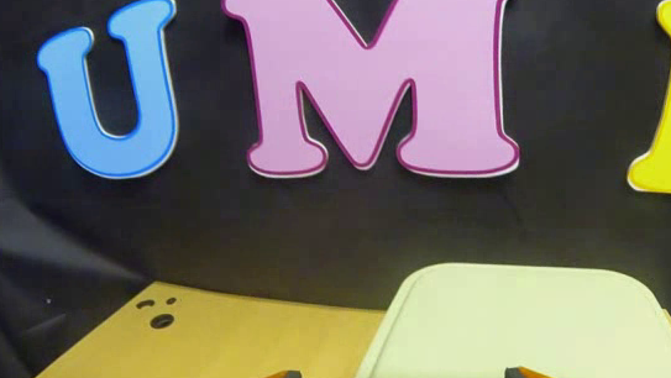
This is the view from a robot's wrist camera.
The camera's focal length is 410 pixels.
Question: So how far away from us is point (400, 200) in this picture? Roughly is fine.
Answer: around 512 millimeters

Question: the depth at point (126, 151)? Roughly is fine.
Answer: around 567 millimeters

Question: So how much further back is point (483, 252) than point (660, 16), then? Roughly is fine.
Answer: around 226 millimeters

